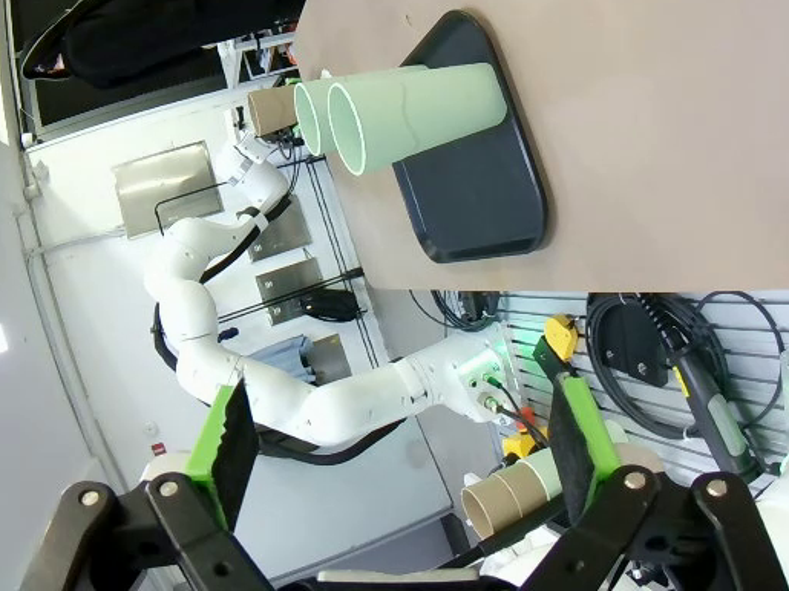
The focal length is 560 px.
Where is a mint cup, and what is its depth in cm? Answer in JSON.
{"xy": [389, 117], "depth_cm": 47.2}
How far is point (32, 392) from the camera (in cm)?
275.5
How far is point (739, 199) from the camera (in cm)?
31.5
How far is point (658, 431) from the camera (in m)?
0.65
